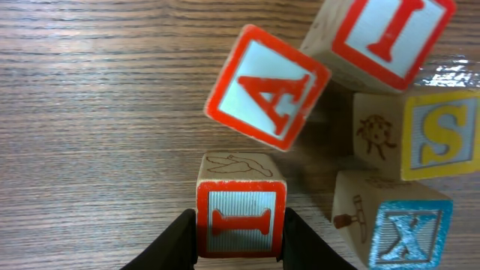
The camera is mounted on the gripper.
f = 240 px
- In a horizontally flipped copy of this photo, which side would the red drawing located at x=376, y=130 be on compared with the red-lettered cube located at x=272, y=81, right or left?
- Left.
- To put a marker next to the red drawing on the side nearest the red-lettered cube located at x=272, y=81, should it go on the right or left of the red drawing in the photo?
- Left.
